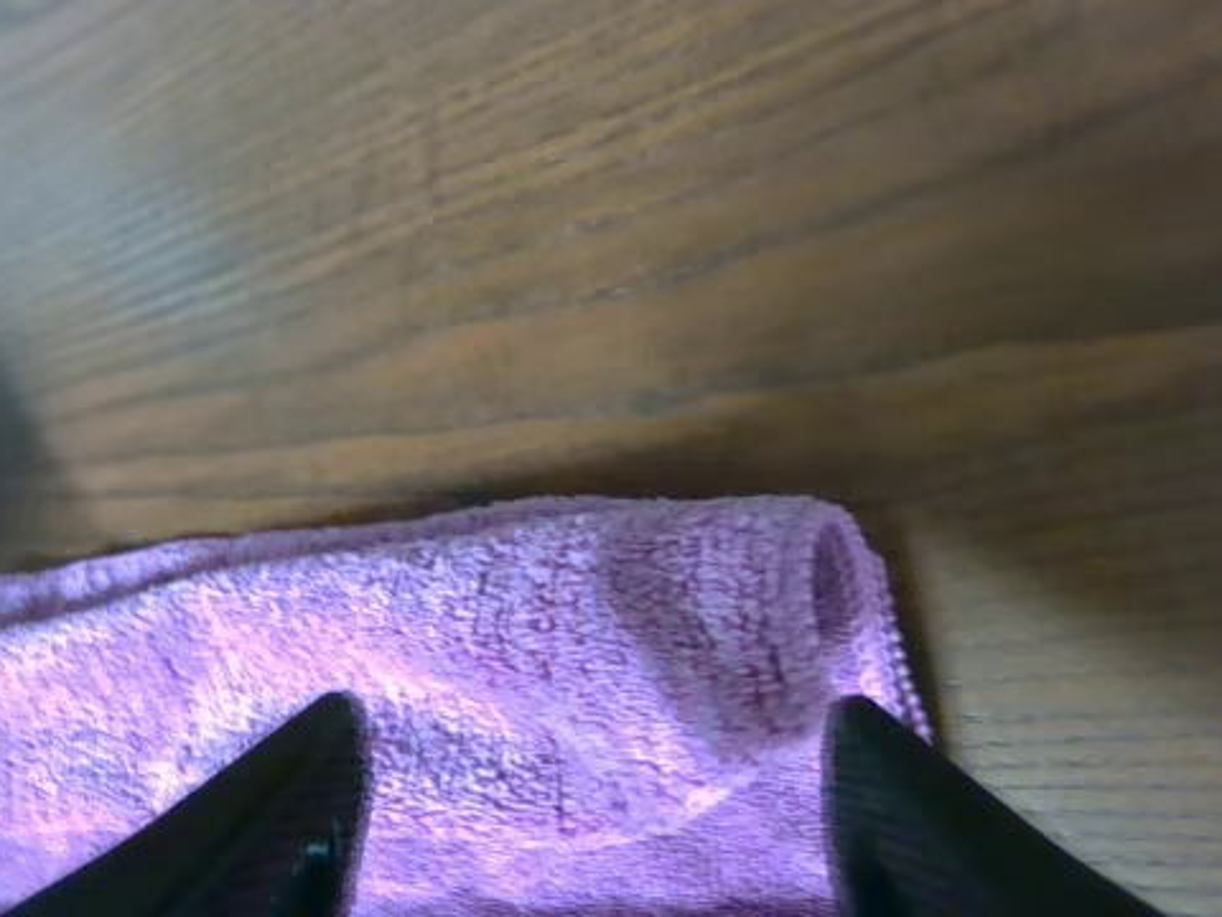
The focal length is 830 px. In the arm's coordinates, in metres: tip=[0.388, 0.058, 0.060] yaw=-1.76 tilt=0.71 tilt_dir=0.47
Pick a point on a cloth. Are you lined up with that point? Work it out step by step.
Cloth: pixel (591, 650)
Spot straight below the gripper: (687, 712)
Gap right in the picture ~ -0.016 m
Gap up in the picture ~ 0.007 m
Picture right, in the arm's axes = (cos(yaw), sin(yaw)) = (cos(-1.76), sin(-1.76)) = (-0.188, -0.982)
Picture up, in the arm's axes = (-sin(yaw), cos(yaw)) = (0.982, -0.188)
Move = gap right * picture right + gap up * picture up = -0.016 * (-0.188, -0.982) + 0.007 * (0.982, -0.188) = (0.010, 0.014) m
Target = tip + move = (0.388, 0.058) + (0.010, 0.014) = (0.398, 0.072) m
Distance to move = sqrt(0.010**2 + 0.014**2) = 0.017 m
Lined up (within 0.02 m)? 0.017 < 0.02, so yes
